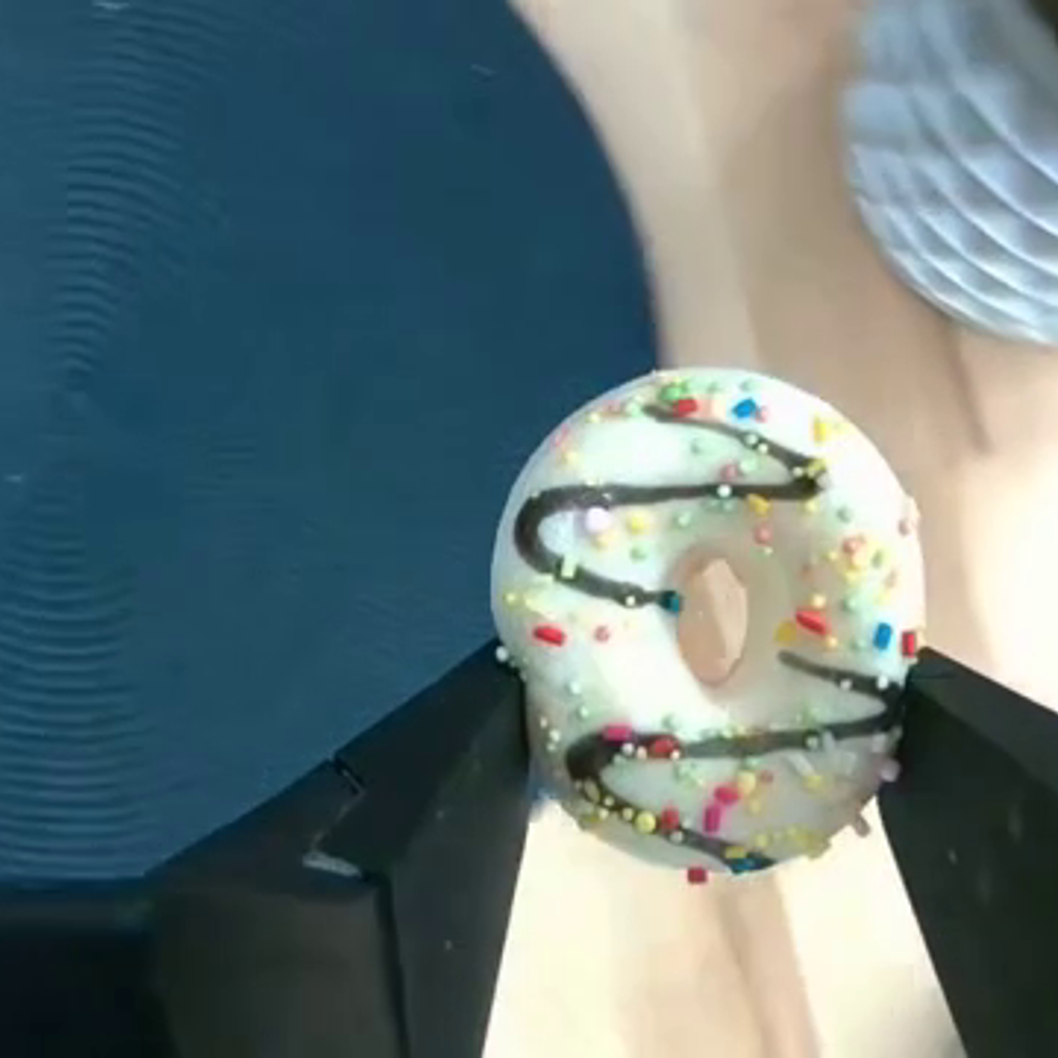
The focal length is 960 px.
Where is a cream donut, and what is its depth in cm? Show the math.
Pixel: (706, 468)
Endpoints: (680, 371), (742, 870)
Size in the image = √((742 − 680)² + (870 − 371)²) = 503 px
True size ≈ 4.9 cm
Depth = focal length × true size ÷ size in the image = 960 × 4.9 ÷ 503 = 9.4 cm
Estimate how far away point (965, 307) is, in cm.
25.2
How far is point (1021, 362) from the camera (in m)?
0.276
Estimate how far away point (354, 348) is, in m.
0.290
